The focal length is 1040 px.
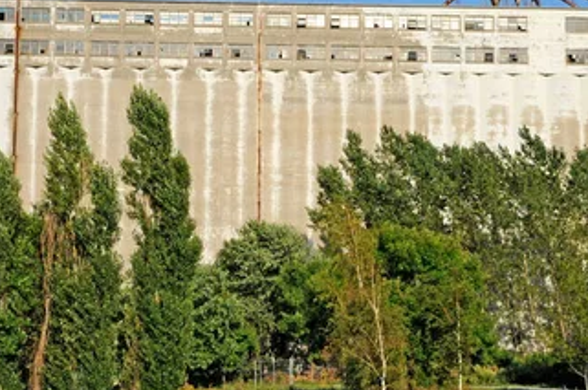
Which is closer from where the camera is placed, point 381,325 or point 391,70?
point 381,325

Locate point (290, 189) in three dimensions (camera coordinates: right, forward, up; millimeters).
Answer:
(-249, 70194, 371)

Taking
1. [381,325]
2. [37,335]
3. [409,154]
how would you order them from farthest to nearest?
[409,154] > [37,335] > [381,325]

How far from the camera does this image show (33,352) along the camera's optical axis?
134 ft

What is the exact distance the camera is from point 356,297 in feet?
93.0

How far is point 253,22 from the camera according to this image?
236ft

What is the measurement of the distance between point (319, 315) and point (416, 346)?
888 cm

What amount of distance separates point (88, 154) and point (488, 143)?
3648 cm

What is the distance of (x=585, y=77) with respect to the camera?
242 ft

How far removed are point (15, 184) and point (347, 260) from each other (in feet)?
60.3

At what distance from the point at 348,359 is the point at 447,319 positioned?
7150 millimetres

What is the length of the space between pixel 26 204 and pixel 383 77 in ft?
84.2

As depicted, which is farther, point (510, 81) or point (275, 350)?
point (510, 81)

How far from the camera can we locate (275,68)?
71624mm

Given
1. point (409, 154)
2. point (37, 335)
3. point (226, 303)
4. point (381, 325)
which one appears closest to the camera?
point (381, 325)

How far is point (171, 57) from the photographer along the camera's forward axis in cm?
7149

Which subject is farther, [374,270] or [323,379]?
[323,379]

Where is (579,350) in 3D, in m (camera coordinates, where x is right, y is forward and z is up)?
(11.28, 41.44, -6.15)

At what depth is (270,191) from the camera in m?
70.1

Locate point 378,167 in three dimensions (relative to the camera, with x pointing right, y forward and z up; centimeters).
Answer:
(508, 6306, 166)

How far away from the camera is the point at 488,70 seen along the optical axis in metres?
73.4

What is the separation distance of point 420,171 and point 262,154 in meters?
12.9

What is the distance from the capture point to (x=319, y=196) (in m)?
66.5
